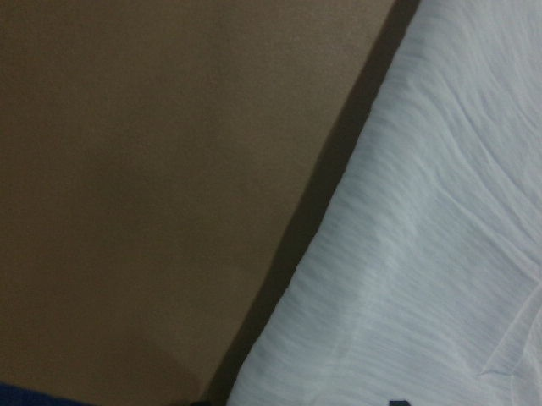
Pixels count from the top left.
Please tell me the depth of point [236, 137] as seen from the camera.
approximately 0.136 m

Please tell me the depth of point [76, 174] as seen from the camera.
approximately 0.115 m

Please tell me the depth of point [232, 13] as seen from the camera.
approximately 0.128 m

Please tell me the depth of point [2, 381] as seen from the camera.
approximately 0.116 m

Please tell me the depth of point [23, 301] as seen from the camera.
approximately 0.115 m

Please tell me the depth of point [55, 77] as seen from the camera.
approximately 0.108 m

